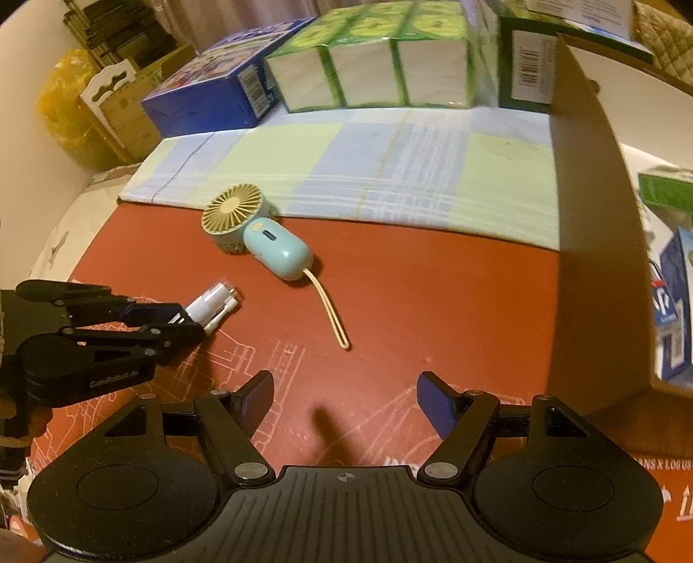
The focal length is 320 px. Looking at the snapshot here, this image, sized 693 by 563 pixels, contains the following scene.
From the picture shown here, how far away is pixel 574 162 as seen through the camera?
177mm

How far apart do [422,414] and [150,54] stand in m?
2.06

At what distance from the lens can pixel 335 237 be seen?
0.27m

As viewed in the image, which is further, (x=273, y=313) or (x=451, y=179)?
(x=451, y=179)

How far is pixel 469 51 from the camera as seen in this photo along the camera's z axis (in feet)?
0.83

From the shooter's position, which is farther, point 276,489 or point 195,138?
point 195,138

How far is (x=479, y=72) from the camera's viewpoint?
0.28m

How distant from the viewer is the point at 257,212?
264 mm

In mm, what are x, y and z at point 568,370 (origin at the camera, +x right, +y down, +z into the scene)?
(117, 37, 138)

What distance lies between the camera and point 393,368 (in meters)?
0.20

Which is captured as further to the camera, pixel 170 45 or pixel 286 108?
pixel 170 45

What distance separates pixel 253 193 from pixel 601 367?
282mm

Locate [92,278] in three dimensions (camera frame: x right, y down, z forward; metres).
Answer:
(-0.335, -0.028, 0.334)

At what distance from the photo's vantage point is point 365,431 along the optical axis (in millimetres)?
185

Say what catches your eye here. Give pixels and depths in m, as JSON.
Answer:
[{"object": "blue box", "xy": [221, 87], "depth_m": 0.341}, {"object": "green carton", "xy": [528, 65], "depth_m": 0.245}, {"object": "checked cloth", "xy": [368, 168], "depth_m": 0.296}, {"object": "tall brown cardboard box", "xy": [580, 225], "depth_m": 0.159}]

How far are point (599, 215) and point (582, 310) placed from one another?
0.166 ft

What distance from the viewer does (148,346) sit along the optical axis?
18.2cm

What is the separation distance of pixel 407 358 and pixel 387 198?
0.14m
